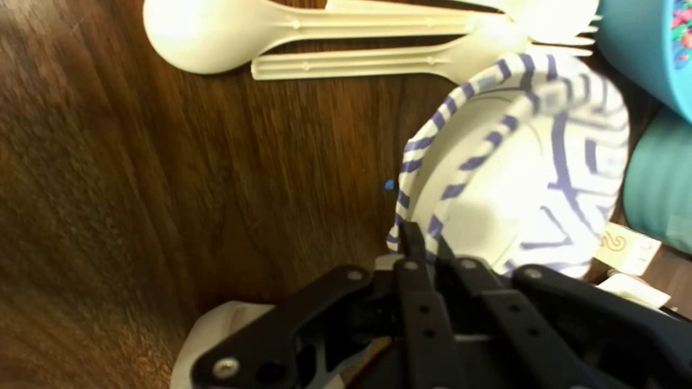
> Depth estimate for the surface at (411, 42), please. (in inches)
8 in.
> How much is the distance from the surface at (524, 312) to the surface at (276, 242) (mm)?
141 mm.
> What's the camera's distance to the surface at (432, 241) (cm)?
15 cm.
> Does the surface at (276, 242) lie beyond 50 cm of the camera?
No.
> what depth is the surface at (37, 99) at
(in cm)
15 cm.
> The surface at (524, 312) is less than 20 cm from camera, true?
Yes.
